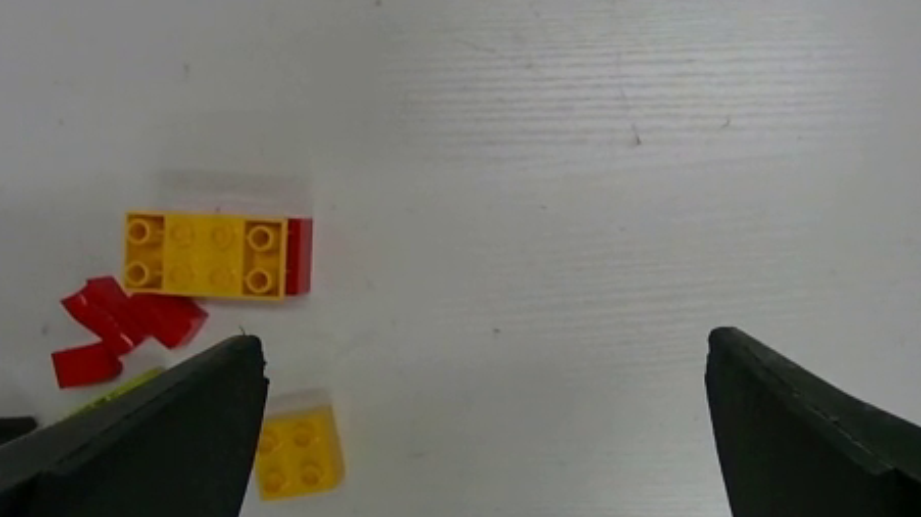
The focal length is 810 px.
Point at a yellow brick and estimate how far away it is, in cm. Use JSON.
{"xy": [188, 254], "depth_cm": 30.7}
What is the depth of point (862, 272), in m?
0.335
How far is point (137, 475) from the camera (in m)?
0.099
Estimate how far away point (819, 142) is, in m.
0.334
